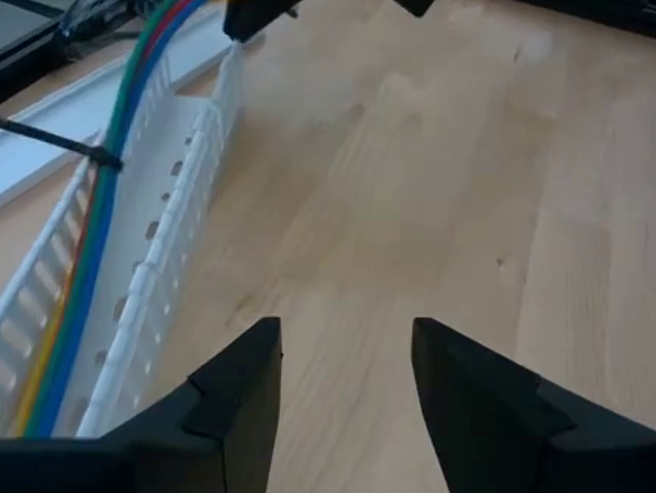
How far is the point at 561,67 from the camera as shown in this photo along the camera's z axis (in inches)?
16.65

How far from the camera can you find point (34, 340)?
0.19 meters

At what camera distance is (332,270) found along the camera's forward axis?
0.26 meters

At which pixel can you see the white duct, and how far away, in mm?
(150,267), 196 mm

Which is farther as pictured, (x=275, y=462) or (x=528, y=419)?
(x=275, y=462)

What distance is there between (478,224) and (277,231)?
12.0 centimetres

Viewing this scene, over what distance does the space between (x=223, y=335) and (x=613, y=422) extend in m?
0.18

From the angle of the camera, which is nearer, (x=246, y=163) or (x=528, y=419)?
(x=528, y=419)

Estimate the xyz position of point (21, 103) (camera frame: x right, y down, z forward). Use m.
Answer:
(-0.204, -0.095, 0.311)

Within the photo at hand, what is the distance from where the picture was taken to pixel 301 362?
0.22 m

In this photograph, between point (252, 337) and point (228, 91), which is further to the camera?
point (228, 91)

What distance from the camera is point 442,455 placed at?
9.0 cm

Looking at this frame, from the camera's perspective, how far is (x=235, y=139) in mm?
314

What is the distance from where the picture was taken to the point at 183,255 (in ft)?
0.78

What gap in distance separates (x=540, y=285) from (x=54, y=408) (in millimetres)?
244

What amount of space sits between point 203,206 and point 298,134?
3.72 inches

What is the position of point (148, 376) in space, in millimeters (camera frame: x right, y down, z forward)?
(-77, 55, 200)

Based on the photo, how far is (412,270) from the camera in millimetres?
262
